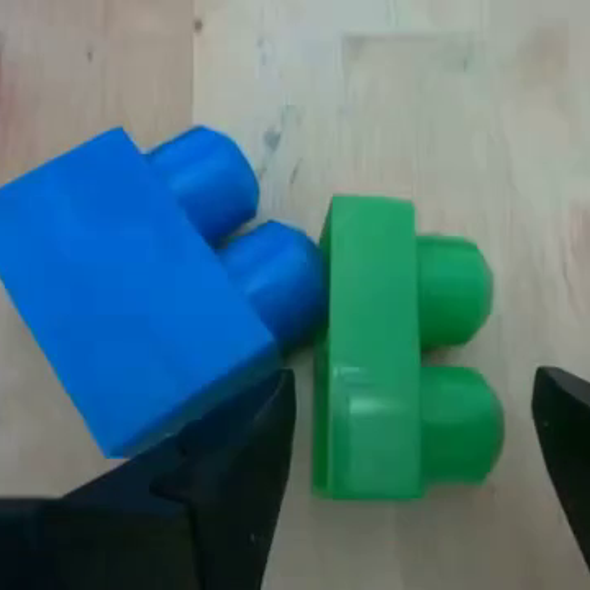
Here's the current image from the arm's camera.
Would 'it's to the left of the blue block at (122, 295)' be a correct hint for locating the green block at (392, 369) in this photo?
no

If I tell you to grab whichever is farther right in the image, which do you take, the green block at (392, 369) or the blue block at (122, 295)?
the green block

